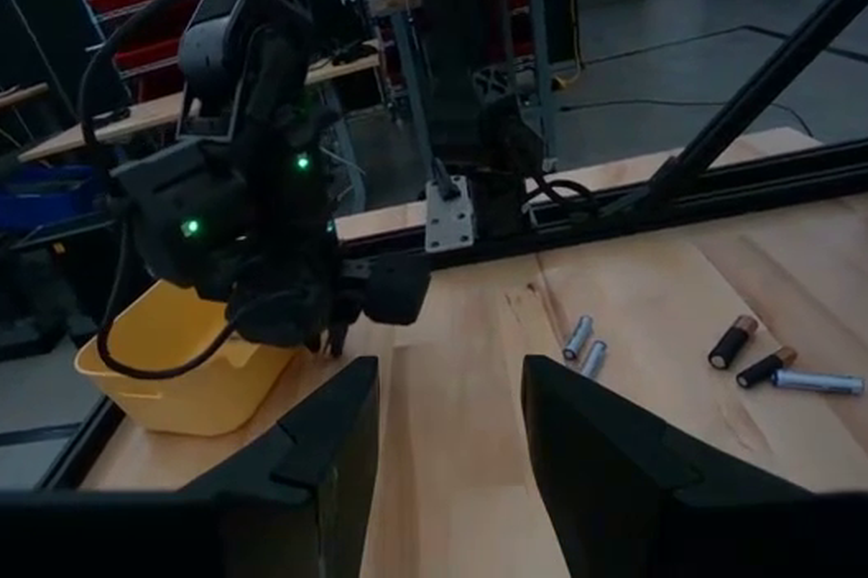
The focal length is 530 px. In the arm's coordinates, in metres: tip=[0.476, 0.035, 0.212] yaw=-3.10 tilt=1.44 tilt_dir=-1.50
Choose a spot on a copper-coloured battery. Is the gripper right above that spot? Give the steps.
Copper-coloured battery: pixel (776, 362)
Going straight down, the gripper lands: below the picture
Offset right in the picture ≈ 0.195 m
Offset up in the picture ≈ 0.189 m
Picture right, in the arm's axes = (cos(yaw), sin(yaw)) = (cos(-3.10), sin(-3.10)) = (-0.999, -0.042)
Picture up, in the arm's axes = (-sin(yaw), cos(yaw)) = (0.042, -0.999)
Move = offset right × picture right + offset up × picture up = 0.195 × (-0.999, -0.042) + 0.189 × (0.042, -0.999) = (-0.187, -0.197) m
Target = tip + move = (0.476, 0.035) + (-0.187, -0.197) = (0.289, -0.162) m
Length of the move = √((-0.187)² + (-0.197)²) = 0.272 m
Lined up (within 0.02 m)? 0.272 ≥ 0.02, so no
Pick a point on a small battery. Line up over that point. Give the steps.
Small battery: pixel (740, 332)
Going straight down, the gripper lands: below the picture
Offset right in the picture ≈ 0.188 m
Offset up in the picture ≈ 0.219 m
Picture right, in the arm's axes = (cos(yaw), sin(yaw)) = (cos(-3.10), sin(-3.10)) = (-0.999, -0.042)
Picture up, in the arm's axes = (-sin(yaw), cos(yaw)) = (0.042, -0.999)
Move = offset right × picture right + offset up × picture up = 0.188 × (-0.999, -0.042) + 0.219 × (0.042, -0.999) = (-0.179, -0.227) m
Target = tip + move = (0.476, 0.035) + (-0.179, -0.227) = (0.297, -0.192) m
Length of the move = √((-0.179)² + (-0.227)²) = 0.289 m
Lined up before the move (within 0.02 m)? 0.289 ≥ 0.02, so no
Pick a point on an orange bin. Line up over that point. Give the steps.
Orange bin: pixel (199, 404)
Going straight down, the gripper lands: below the picture
Offset right in the picture ≈ -0.196 m
Offset up in the picture ≈ 0.220 m
Picture right, in the arm's axes = (cos(yaw), sin(yaw)) = (cos(-3.10), sin(-3.10)) = (-0.999, -0.042)
Picture up, in the arm's axes = (-sin(yaw), cos(yaw)) = (0.042, -0.999)
Move = offset right × picture right + offset up × picture up = -0.196 × (-0.999, -0.042) + 0.220 × (0.042, -0.999) = (0.205, -0.212) m
Target = tip + move = (0.476, 0.035) + (0.205, -0.212) = (0.681, -0.177) m
Length of the move = √(0.205² + (-0.212)²) = 0.295 m
Lined up before the move (within 0.02 m)? 0.295 ≥ 0.02, so no
